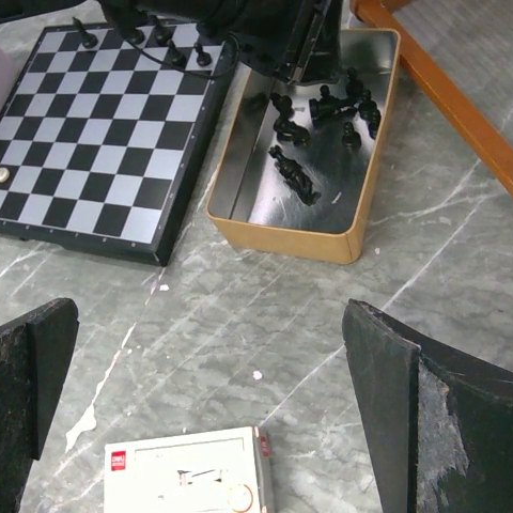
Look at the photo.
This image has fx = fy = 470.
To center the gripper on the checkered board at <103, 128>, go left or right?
Left.

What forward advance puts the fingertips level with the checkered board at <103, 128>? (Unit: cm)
About 32.7 cm.

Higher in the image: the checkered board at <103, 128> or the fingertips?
The checkered board at <103, 128>.

